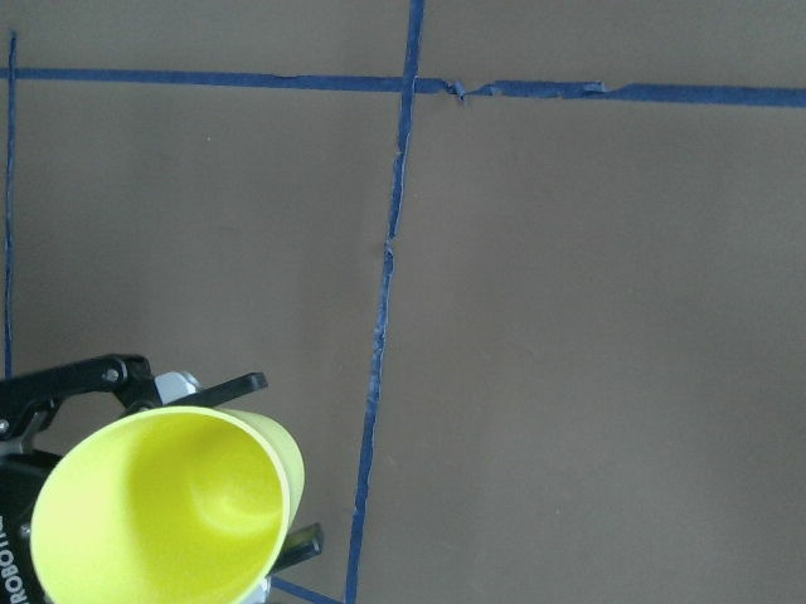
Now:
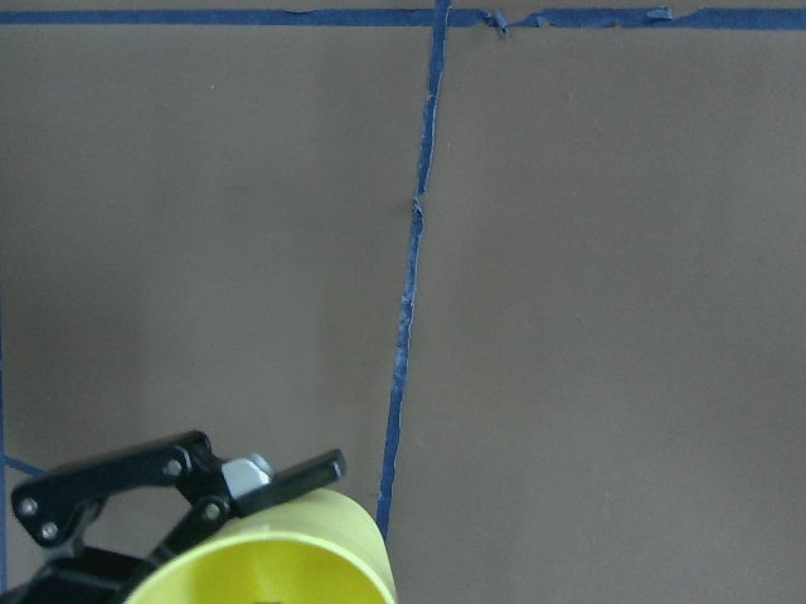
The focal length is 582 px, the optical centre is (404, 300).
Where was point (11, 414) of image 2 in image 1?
hidden
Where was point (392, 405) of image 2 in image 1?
[366, 428]
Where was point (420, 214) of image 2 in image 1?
[390, 255]
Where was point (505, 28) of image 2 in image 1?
[463, 96]
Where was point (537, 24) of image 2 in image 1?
[490, 93]
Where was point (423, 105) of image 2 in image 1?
[394, 160]
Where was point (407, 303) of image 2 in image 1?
[379, 335]
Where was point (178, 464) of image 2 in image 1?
moved
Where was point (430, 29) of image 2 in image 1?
[398, 95]
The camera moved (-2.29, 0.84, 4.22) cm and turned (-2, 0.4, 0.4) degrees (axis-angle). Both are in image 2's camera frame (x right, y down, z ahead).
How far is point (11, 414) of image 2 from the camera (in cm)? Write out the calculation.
In image 1: hidden, so can't triangulate
Estimated depth ~ 54.1 cm
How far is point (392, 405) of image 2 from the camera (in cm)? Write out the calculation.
In image 1: (366, 428)
Lens distortion: small
Corrected for the turn = (366, 428) rotated by (2, -0.4, -0.4) degrees = (363, 407)
Shift in x = 363 - 392 = -29 px
Pixels from centre = 363 - 404 = -41 px
Depth = (focal length * move right - pixels from centre * move ahead) / shift = (582 * (-2.29) - (-41) * 4.22) / (-29) = (-1332.78 - (-173.02)) / (-29) = -1159.76 / (-29) = 40.0 cm
